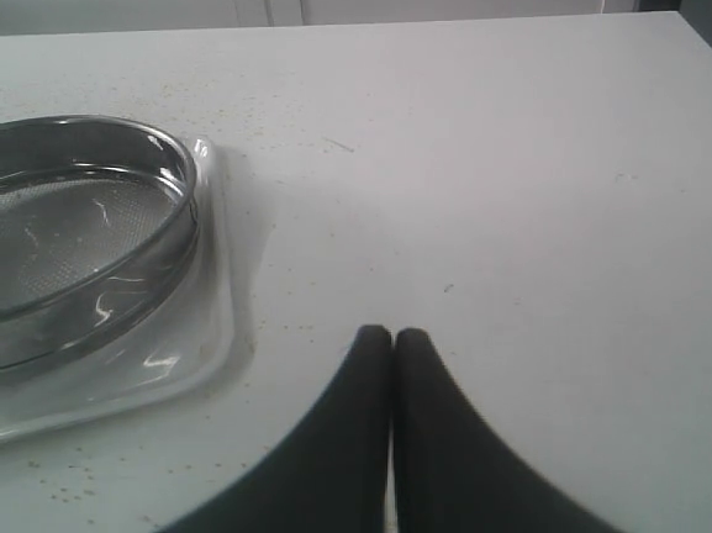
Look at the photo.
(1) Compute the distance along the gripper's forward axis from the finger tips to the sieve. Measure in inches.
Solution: 10.7
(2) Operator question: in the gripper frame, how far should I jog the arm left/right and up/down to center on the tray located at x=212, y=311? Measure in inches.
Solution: left: 3.9; down: 4.0
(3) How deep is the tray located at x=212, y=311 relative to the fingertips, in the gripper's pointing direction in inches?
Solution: 8.1
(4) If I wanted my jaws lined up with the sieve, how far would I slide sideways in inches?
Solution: left: 7.7
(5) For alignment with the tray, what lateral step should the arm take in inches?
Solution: left: 3.9
